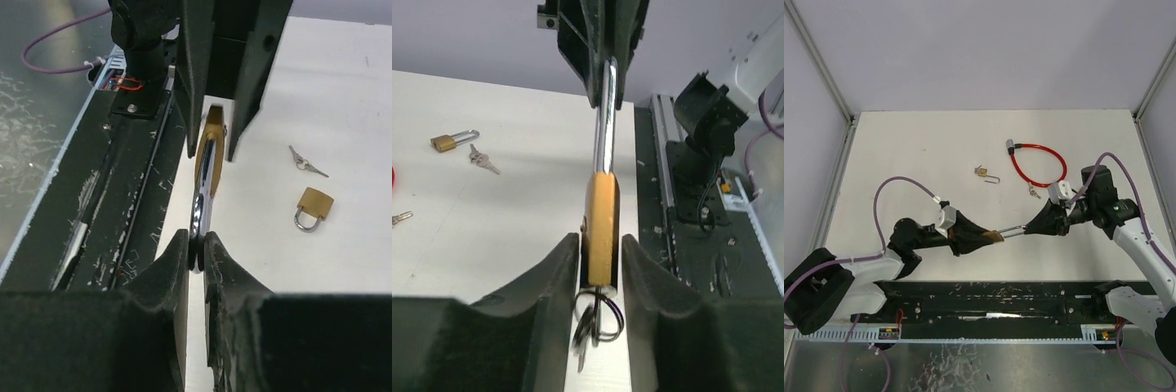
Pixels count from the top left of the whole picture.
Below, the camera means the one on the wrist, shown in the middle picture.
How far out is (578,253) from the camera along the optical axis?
141mm

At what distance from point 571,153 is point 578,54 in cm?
31.1

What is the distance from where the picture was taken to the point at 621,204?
0.442 meters

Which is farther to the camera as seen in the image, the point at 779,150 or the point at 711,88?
the point at 779,150

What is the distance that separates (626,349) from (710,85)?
12.71 inches

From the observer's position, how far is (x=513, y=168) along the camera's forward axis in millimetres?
481

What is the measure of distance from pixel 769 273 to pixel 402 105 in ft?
2.134

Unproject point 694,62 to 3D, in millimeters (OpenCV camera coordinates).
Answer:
(231, -289, 676)

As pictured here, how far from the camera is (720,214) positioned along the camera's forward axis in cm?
42.9

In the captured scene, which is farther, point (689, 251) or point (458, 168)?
point (458, 168)

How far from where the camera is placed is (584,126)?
0.596 meters

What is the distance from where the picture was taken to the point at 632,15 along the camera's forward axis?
17.9 cm

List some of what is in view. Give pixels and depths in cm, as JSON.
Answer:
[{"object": "chrome shackle", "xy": [608, 114], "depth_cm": 16.5}]

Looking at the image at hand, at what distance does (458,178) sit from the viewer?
1.489 ft

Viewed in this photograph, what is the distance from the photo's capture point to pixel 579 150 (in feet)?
1.759

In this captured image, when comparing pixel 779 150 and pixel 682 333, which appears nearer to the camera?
pixel 682 333

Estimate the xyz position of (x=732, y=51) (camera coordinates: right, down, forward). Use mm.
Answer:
(177, -177, 379)

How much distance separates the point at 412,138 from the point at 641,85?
0.476 meters
